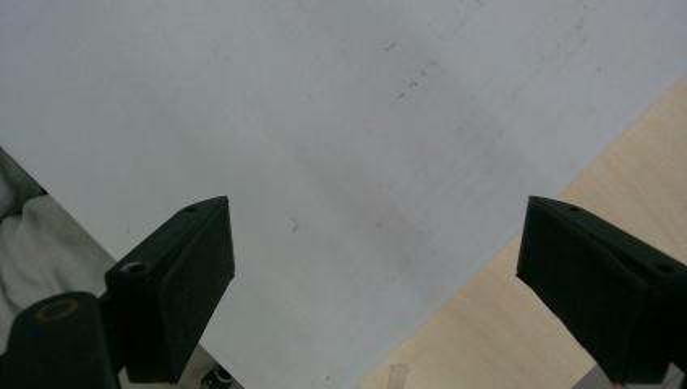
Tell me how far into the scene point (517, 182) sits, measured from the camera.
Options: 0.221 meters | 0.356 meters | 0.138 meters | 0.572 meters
0.221 meters

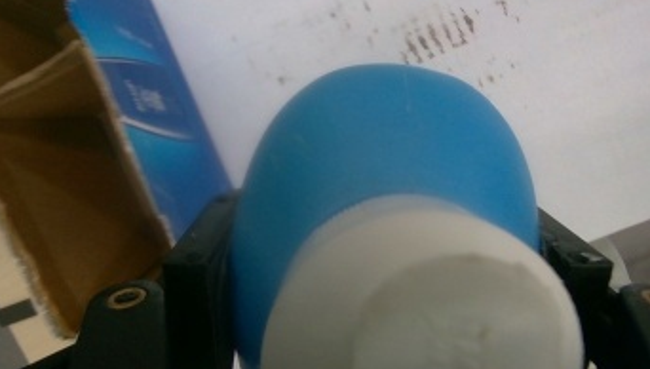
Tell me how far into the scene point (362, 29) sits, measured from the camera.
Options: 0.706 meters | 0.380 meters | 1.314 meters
0.380 meters

